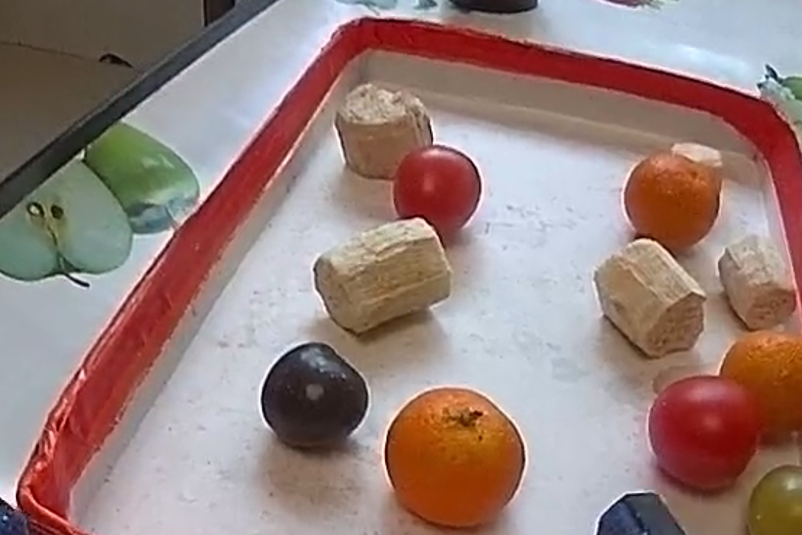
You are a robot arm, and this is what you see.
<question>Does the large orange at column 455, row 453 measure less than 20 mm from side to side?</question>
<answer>no</answer>
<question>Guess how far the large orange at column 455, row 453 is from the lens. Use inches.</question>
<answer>8.2 in</answer>
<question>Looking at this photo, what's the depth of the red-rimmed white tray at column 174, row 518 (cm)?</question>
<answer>22.1 cm</answer>
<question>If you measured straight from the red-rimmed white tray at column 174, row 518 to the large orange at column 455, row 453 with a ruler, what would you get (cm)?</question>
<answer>7.3 cm</answer>
